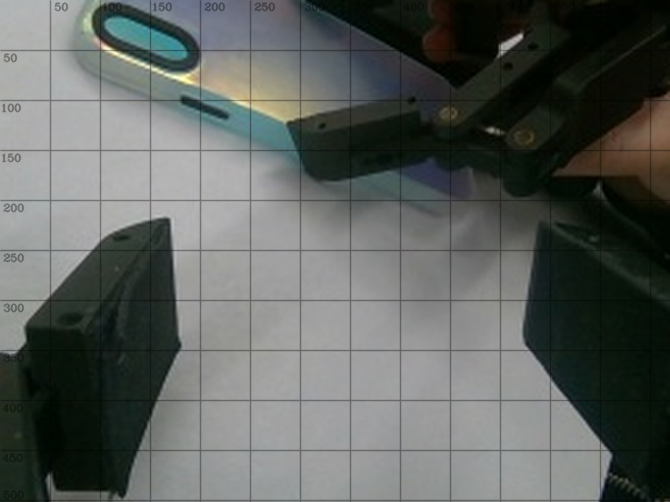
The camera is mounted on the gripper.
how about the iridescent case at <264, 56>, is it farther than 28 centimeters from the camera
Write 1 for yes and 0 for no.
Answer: 0
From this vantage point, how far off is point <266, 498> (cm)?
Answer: 13.4
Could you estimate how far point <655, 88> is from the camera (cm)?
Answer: 17.7
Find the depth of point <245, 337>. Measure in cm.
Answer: 15.2
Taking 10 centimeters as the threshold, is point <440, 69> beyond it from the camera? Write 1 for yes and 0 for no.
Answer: 1
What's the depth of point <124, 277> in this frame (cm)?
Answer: 7.8
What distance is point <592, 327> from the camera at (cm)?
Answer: 9.0
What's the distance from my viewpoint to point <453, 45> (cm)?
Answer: 23.3
